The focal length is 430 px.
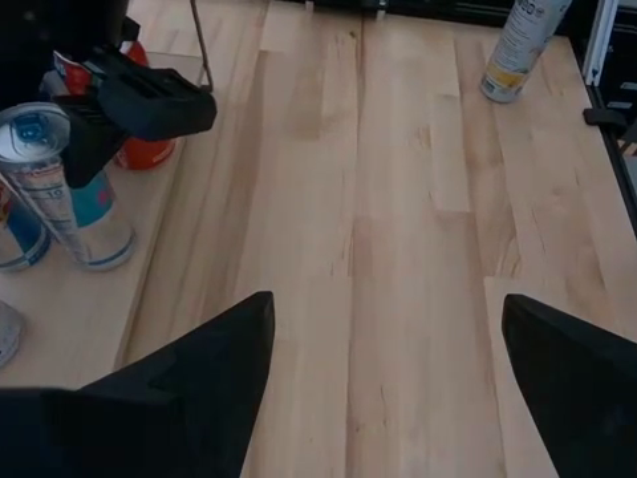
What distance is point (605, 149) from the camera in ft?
1.774

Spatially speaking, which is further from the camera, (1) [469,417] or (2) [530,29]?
(2) [530,29]

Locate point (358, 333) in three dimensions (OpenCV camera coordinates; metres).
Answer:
(0.039, 0.090, 0.407)

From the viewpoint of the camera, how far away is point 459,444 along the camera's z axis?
0.360m

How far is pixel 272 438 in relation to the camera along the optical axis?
0.360m

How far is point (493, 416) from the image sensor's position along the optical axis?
1.220ft

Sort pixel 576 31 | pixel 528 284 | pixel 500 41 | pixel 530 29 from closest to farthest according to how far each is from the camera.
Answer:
pixel 528 284, pixel 530 29, pixel 500 41, pixel 576 31

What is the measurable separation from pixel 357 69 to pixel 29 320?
47.1 centimetres

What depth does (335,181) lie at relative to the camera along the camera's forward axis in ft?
1.624

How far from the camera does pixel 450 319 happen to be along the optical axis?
0.417m

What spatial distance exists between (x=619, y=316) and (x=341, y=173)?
0.340 m

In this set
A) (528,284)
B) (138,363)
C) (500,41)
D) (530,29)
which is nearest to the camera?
(138,363)

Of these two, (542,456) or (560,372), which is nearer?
(560,372)

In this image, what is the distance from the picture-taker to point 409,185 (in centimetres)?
49.7

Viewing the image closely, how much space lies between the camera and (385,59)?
0.606 m

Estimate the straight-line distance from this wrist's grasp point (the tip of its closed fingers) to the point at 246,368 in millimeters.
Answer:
42

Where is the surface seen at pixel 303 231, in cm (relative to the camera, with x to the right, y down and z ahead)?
(-1.5, -0.8, 46.1)

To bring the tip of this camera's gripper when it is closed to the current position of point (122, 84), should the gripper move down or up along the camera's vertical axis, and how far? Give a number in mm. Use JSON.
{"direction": "up", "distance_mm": 96}

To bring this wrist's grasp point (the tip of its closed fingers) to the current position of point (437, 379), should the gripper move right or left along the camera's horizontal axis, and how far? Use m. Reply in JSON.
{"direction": "right", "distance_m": 0.089}

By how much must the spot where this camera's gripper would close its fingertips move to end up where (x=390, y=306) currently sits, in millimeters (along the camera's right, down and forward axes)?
(51, 47, 314)

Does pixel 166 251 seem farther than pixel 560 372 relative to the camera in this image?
Yes

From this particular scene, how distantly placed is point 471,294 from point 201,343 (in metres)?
0.399

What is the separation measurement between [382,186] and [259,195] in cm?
14.0

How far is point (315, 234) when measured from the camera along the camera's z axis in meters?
0.459

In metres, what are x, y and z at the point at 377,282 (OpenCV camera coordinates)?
(0.061, 0.044, 0.434)

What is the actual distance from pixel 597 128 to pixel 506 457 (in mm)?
460

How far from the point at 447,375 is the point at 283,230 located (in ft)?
0.720
